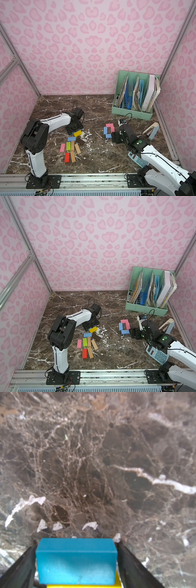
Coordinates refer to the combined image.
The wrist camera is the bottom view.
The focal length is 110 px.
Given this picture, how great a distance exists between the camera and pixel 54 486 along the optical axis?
0.254ft

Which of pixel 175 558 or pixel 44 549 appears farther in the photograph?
pixel 175 558

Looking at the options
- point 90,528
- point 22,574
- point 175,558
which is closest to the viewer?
point 22,574

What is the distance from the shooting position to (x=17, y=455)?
6.7cm

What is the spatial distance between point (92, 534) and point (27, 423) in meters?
0.09

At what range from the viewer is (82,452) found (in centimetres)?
7.5

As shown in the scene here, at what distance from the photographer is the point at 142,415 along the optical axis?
0.08 m

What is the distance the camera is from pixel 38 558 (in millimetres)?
75

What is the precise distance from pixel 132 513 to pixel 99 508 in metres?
0.03

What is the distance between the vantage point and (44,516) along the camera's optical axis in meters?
0.08

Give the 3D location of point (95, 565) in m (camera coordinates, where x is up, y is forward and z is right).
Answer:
(-0.053, 0.083, -0.003)

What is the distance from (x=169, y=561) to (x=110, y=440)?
11.2 centimetres

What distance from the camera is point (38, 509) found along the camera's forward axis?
0.08m

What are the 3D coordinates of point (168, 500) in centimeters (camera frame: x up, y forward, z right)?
(-0.7, 9.6, 5.2)

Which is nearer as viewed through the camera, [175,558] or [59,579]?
[59,579]

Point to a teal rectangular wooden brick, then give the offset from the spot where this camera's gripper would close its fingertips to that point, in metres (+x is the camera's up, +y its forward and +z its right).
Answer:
(77, 561), offset (0.000, -0.013, 0.002)

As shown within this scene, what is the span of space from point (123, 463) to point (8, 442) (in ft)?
0.26

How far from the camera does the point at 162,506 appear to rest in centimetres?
9.6
